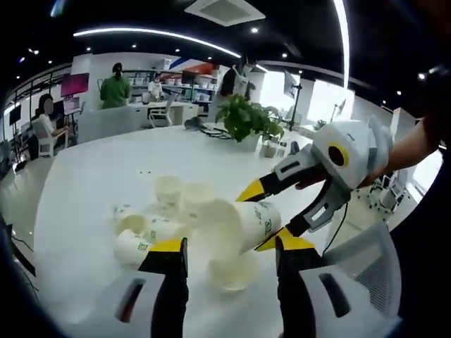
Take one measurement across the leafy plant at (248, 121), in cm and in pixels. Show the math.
Actual size ≈ 38.5 cm
Edges: (218, 111), (283, 134)
Apparent size = sqrt((283 - 218)^2 + (134 - 111)^2) = 69 px
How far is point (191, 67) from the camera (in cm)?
444.8
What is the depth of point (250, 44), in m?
3.536
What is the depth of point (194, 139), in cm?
86.3
